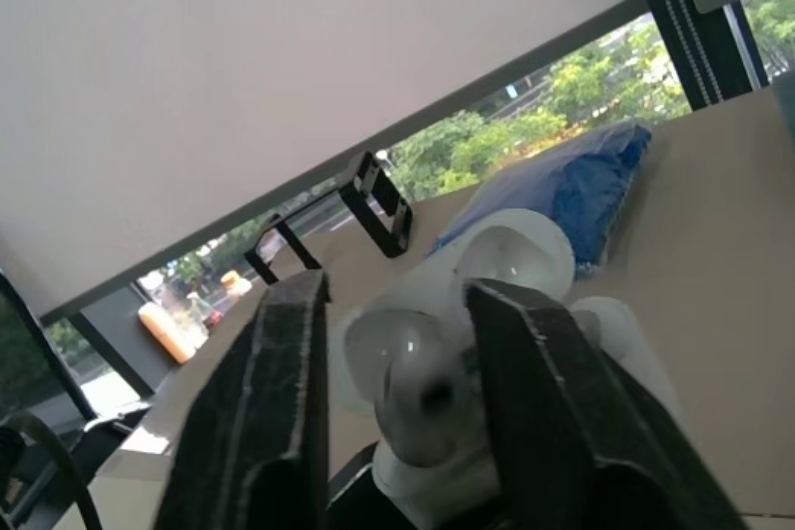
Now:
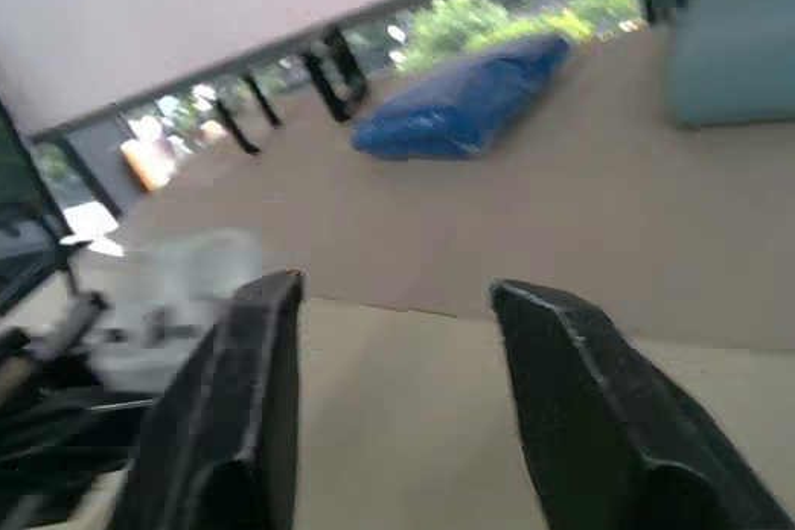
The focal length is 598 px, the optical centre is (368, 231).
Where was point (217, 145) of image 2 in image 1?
[247, 299]
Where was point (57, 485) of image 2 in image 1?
out of view
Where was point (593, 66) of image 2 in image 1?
[678, 148]
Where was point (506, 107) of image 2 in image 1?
[610, 210]
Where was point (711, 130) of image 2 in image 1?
out of view
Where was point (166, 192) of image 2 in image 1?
[204, 363]
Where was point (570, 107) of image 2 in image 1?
[675, 198]
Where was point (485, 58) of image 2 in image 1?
[561, 160]
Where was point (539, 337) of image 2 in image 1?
on the gripper
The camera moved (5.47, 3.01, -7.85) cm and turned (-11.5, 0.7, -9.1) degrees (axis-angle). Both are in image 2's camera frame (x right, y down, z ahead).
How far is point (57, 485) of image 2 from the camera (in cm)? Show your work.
In image 1: out of view, so can't triangulate
Estimated depth ≈ 15.8 cm
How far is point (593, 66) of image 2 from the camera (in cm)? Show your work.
In image 1: (678, 148)
Lens distortion: small
Without the rotation = (678, 148) rotated by (11.5, -0.7, 9.1) degrees = (700, 75)
Shift in x = 700 − 593 = 107 px
Pixels from centre = 700 − 368 = 332 px
Depth = (focal length × move right − pixels from centre × move ahead) ÷ shift = (598 × 5.47 − 332 × (-7.85)) ÷ 107 = (3271.06 − (-2606.2)) ÷ 107 = 5877.26 ÷ 107 = 54.9 cm
